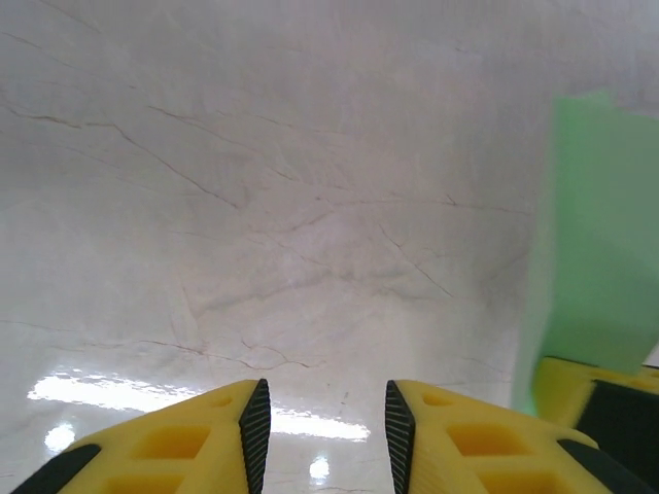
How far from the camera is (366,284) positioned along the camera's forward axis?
20.4 centimetres

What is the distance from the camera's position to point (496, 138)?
222 millimetres

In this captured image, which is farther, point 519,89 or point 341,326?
point 519,89

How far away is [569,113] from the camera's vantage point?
0.777ft

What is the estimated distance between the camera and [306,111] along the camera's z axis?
18.8 centimetres

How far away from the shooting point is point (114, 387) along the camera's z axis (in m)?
0.171

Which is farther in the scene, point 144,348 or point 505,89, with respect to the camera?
point 505,89

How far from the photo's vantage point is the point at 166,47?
0.167 metres

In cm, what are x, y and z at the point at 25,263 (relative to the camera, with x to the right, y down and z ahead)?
(-11.8, 0.6, 15.8)

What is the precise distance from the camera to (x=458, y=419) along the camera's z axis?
7.0 cm

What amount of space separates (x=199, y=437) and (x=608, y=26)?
12.08 inches

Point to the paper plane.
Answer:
[602, 237]

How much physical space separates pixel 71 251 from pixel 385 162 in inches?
5.75

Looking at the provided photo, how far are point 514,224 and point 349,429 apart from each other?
14.6cm

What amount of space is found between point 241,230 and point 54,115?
85 millimetres

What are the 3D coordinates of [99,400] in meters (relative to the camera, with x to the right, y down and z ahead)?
(-0.095, 0.065, 0.170)

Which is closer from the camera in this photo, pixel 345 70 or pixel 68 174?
pixel 68 174

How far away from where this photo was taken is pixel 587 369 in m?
0.154
